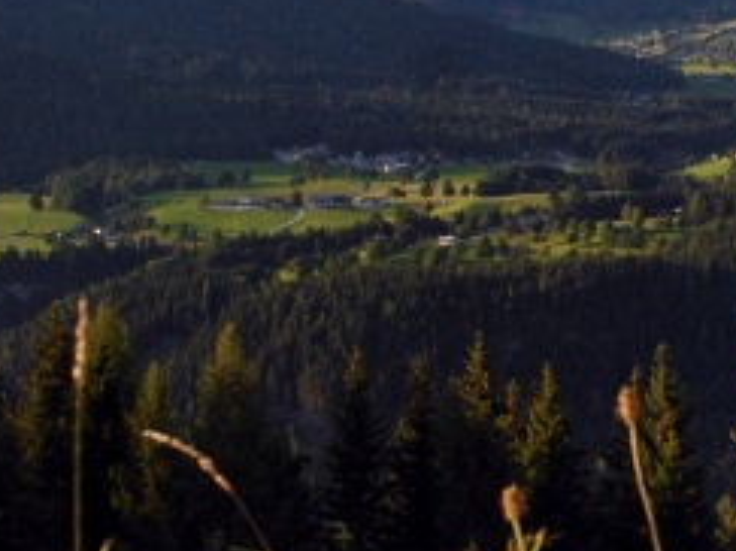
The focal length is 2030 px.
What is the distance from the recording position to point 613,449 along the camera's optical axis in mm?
24622

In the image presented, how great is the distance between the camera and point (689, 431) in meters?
33.5

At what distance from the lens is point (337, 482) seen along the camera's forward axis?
121ft

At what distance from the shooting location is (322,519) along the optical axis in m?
37.9

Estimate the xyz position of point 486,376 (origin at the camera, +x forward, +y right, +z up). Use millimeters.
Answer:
(38978, 2297, -1943)

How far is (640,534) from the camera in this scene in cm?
3301

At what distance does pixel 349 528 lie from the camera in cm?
3539

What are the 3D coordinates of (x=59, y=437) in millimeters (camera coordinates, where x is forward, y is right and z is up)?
(31232, -4502, -2409)

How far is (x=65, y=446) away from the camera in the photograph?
31.0m

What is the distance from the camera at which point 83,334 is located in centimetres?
319

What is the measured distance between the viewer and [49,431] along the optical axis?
102ft

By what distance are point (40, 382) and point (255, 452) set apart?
643 inches

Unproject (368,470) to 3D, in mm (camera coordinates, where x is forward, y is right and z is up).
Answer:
(35563, 54, -3384)
